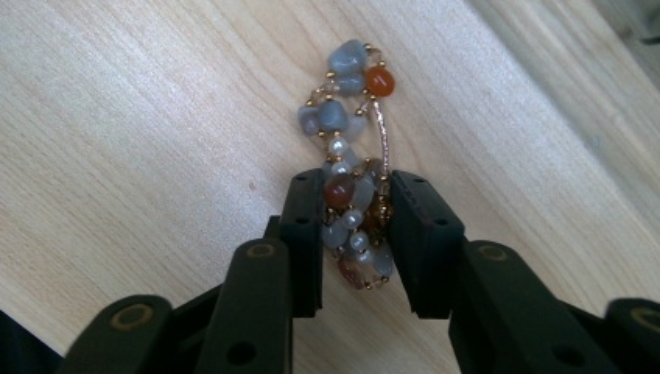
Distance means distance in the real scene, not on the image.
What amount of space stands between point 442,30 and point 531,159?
0.159 feet

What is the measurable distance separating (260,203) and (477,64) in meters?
0.078

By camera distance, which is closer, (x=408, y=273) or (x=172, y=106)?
(x=408, y=273)

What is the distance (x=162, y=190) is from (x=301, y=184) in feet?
0.168

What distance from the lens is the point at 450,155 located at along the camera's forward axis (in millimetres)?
105

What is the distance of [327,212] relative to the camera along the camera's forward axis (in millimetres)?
89

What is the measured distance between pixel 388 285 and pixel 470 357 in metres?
0.047

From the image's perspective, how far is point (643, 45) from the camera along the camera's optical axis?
0.099m

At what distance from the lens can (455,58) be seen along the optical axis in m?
0.099

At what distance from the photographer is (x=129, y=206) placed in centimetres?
10.8

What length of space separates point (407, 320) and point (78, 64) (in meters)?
0.131

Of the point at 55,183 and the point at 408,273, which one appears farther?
the point at 55,183

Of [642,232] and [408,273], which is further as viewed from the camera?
[642,232]

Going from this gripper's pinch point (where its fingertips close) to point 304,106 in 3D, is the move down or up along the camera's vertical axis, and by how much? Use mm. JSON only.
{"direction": "up", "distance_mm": 31}

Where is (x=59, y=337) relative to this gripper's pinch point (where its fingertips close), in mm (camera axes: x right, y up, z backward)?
(-103, -46, -5)

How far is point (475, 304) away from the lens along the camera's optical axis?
0.062 metres

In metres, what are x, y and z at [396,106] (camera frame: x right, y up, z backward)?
(0.020, 0.024, -0.102)

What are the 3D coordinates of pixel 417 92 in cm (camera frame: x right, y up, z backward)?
(2.7, 2.8, -10.1)

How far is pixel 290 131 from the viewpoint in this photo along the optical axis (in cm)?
10.3

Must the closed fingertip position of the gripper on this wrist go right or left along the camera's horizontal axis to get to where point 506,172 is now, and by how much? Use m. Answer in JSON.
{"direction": "right", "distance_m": 0.047}

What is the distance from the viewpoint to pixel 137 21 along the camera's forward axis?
0.097 meters

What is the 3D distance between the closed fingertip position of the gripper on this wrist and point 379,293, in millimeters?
31

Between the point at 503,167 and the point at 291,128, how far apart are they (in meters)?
0.067

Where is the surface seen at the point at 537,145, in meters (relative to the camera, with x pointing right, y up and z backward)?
(0.065, 0.013, -0.104)

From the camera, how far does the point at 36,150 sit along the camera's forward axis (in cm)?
10.5
